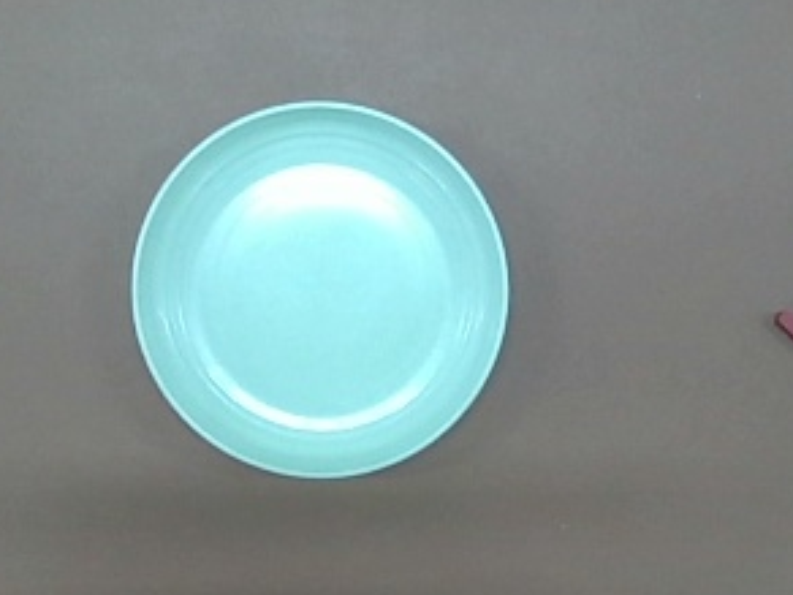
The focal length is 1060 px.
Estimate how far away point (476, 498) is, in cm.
59.5
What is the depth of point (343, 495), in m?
0.59
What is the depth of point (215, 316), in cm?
57.0
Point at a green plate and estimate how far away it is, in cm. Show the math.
Position in the image: (321, 289)
Opposite edges: (131, 292), (509, 292)
Size in pixels = 509 - 131 = 378 px
Real size ≈ 19.9 cm
Distance = focal length * real size / size in pixels = 1060 * 19.9 / 378 = 55.8 cm
